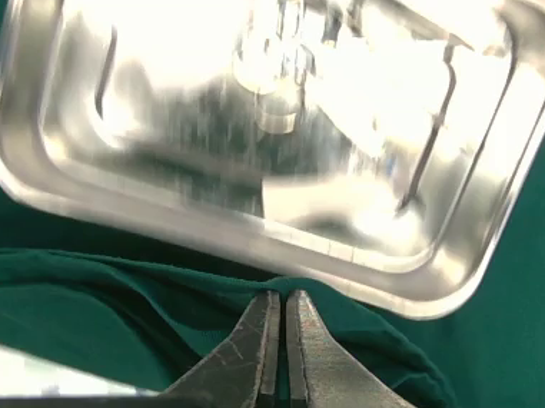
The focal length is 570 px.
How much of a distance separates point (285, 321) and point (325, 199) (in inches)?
7.03

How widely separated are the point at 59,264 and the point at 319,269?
0.441 feet

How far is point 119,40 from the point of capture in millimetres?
278

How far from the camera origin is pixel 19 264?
0.923 ft

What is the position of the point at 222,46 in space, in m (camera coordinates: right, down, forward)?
(-0.024, -0.077, 0.283)

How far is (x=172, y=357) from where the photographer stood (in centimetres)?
28.9

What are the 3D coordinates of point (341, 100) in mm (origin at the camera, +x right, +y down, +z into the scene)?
(36, -53, 292)

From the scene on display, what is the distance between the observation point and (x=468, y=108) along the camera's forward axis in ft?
0.979

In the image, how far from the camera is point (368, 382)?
3.36 inches

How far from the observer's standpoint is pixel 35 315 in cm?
29.1

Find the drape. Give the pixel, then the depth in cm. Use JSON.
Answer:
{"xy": [107, 299], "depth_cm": 28.4}

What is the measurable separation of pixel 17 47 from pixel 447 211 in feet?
0.750

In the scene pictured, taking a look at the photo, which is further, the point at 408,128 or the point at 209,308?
the point at 408,128

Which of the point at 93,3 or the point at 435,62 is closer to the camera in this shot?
the point at 93,3

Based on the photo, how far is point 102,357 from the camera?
0.298 meters

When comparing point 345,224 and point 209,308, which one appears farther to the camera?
point 345,224

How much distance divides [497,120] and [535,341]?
0.461ft

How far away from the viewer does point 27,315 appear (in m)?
0.291
